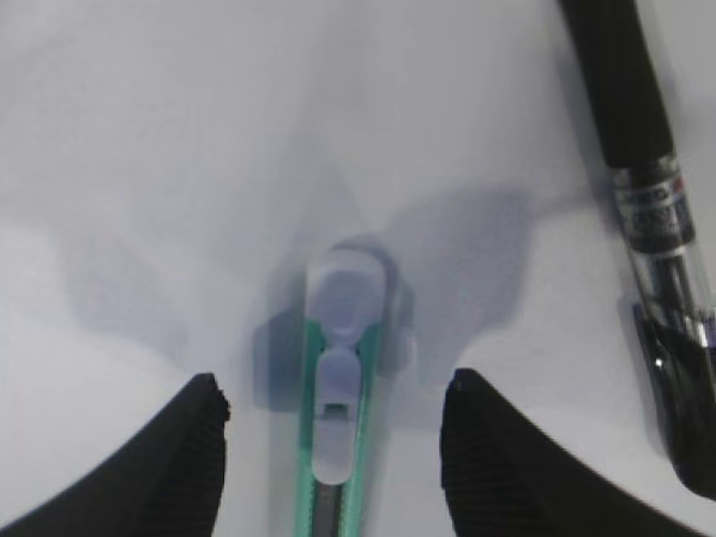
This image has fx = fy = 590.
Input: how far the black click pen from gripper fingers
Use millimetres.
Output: 71 mm.
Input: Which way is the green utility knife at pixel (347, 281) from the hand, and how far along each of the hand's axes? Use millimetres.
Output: Right: 4 mm, up: 23 mm, forward: 4 mm.
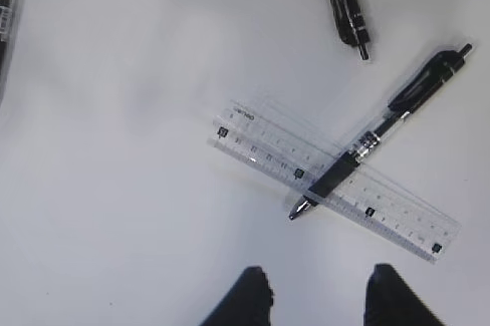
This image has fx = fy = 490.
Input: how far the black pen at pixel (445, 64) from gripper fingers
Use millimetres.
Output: 199 mm.
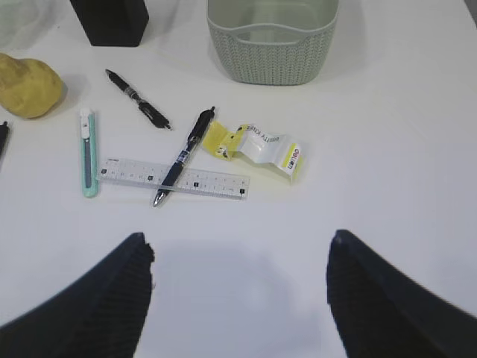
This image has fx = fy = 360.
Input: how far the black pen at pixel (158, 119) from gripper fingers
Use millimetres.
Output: 349 mm.
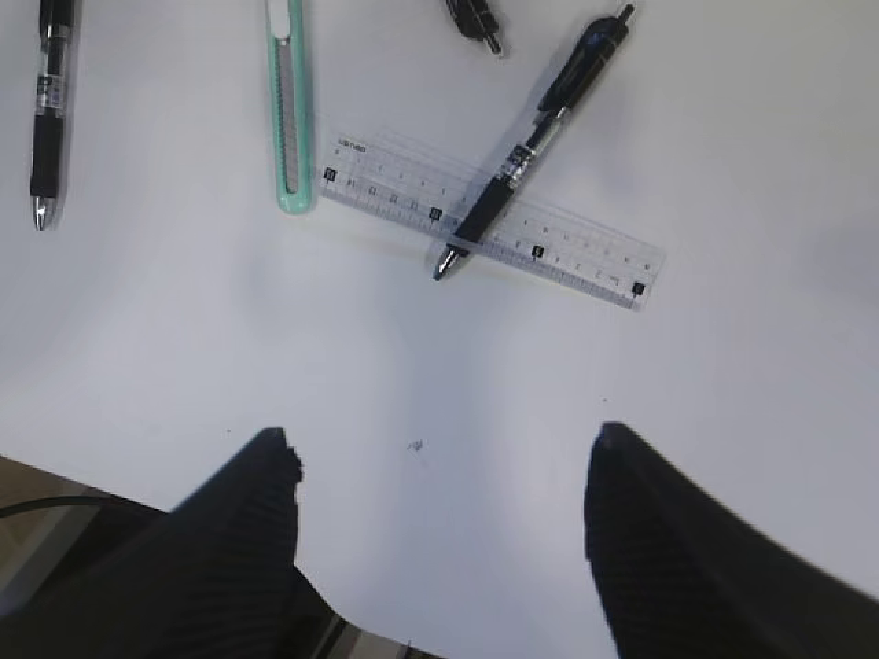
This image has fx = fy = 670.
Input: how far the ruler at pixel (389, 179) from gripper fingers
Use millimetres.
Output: 199 mm.
